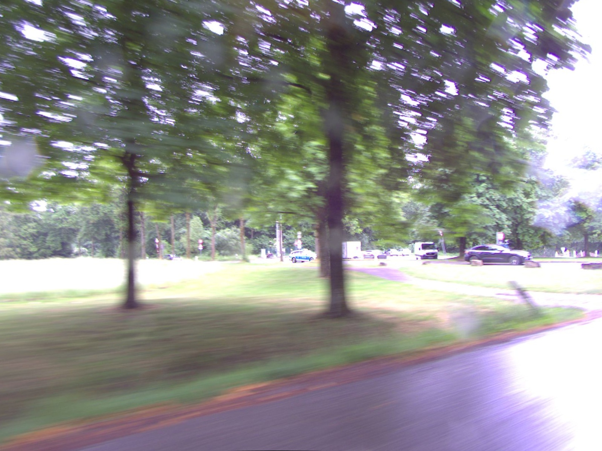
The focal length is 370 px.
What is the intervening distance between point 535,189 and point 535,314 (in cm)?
4031

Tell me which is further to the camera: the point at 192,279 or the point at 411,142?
the point at 192,279

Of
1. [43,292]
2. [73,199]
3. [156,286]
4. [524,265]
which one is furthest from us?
[524,265]

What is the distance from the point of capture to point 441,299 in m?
11.5

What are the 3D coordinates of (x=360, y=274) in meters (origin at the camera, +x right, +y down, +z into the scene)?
(3.45, 2.77, 21.93)

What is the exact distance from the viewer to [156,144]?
5372mm

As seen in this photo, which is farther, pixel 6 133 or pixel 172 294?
pixel 172 294

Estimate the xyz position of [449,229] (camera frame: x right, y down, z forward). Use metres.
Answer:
(3.58, 0.10, 9.22)

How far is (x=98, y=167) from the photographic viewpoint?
13.6 meters

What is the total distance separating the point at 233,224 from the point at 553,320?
6500 centimetres

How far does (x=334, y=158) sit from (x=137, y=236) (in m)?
5.96

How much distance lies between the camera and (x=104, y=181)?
1401 centimetres

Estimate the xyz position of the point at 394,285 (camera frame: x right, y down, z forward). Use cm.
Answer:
(384, 239, 1553)

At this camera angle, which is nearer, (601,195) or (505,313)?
(505,313)

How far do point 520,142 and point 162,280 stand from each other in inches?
666

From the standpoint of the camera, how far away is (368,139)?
6.94m

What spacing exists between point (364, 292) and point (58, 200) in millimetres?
11357

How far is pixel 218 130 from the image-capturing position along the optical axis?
17.2 feet

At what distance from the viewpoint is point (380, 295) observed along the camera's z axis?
12.3 m

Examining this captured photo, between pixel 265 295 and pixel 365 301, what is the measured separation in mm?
3265

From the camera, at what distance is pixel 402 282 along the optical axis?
16.5m

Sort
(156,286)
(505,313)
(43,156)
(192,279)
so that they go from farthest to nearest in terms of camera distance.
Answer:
(192,279)
(156,286)
(43,156)
(505,313)

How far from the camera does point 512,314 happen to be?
23.6 feet
